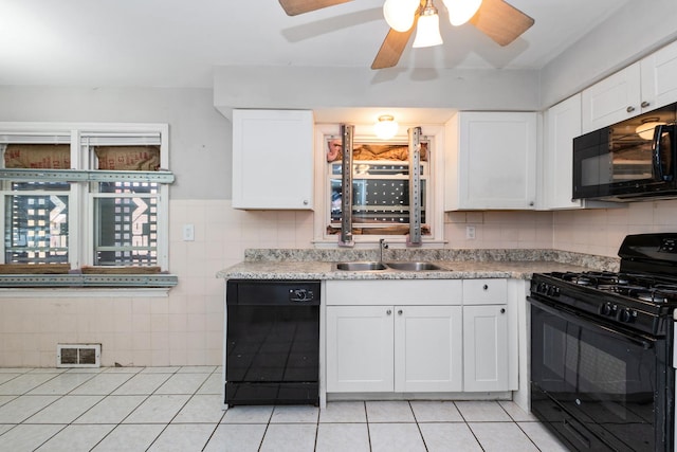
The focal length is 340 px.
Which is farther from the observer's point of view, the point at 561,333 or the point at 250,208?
the point at 250,208

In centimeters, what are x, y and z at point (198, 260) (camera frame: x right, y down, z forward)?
(-115, 29, 275)

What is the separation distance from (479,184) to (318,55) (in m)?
1.43

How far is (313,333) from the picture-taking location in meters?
2.08

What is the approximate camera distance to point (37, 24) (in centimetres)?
191

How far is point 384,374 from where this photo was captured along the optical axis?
2.11 meters

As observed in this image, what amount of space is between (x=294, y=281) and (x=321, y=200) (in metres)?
0.89

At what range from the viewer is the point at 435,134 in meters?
2.77

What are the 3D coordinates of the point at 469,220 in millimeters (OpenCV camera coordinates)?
(1075, -44, 2770)

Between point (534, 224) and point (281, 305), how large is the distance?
213cm

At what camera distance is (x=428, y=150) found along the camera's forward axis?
283 centimetres

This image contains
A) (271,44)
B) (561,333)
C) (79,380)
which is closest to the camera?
(561,333)

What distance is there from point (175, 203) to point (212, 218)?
1.06 feet

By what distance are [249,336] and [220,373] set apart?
796 millimetres

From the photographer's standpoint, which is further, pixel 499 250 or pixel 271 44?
pixel 499 250

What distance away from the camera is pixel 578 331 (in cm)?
162

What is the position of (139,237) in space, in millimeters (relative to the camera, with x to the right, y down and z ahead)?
(-1646, 96, 2779)

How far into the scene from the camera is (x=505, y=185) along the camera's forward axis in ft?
7.96

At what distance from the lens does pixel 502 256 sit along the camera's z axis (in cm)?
272

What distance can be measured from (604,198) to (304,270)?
5.95 ft

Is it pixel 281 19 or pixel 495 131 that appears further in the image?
pixel 495 131

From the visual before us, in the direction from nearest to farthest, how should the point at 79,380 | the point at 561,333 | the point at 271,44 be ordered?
the point at 561,333
the point at 271,44
the point at 79,380

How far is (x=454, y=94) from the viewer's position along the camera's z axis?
93.0 inches
